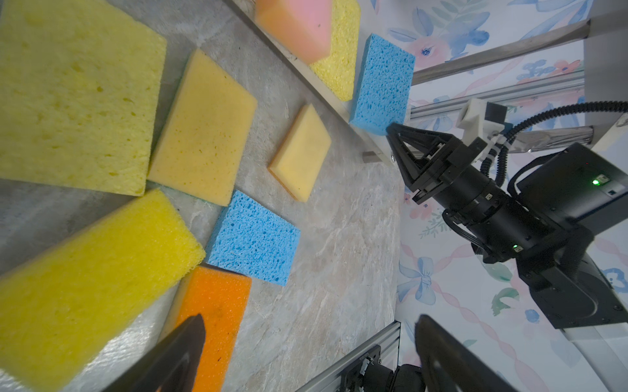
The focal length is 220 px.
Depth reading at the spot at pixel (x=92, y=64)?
Maybe 14.4 cm.
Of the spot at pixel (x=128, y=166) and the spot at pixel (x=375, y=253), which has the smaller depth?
It's the spot at pixel (x=128, y=166).
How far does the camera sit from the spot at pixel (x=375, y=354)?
Maybe 56.3 cm.
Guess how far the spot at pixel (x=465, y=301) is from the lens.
66.6 cm or so.
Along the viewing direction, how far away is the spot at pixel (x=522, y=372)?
Around 56.7 cm.
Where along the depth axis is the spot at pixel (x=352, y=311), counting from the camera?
Its depth is about 48.0 cm.
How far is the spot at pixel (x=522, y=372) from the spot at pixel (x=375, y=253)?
I'd say 47.5 cm.
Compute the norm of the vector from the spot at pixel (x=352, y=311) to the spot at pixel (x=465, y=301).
Straight line: 42.8 cm.
